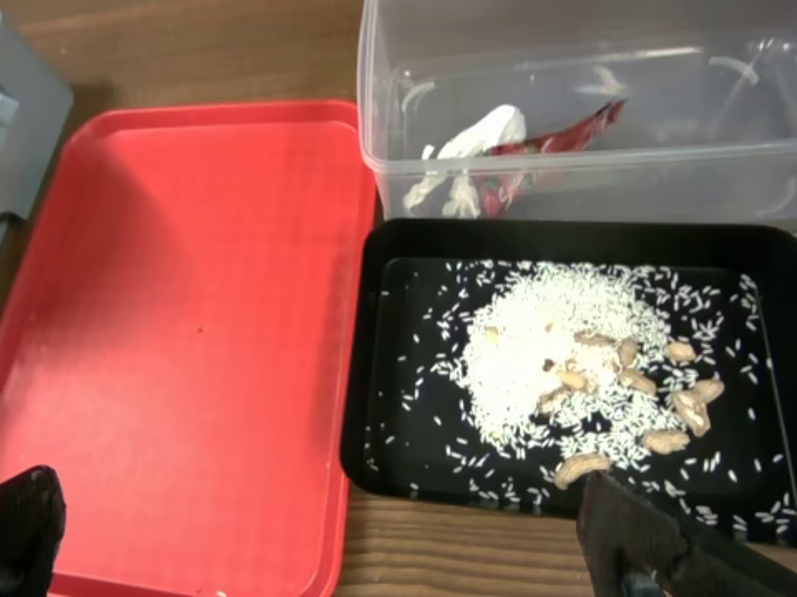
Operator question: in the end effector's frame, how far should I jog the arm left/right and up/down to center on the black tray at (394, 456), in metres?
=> right: 0.05 m, down: 0.17 m
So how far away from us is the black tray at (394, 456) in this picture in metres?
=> about 0.35 m
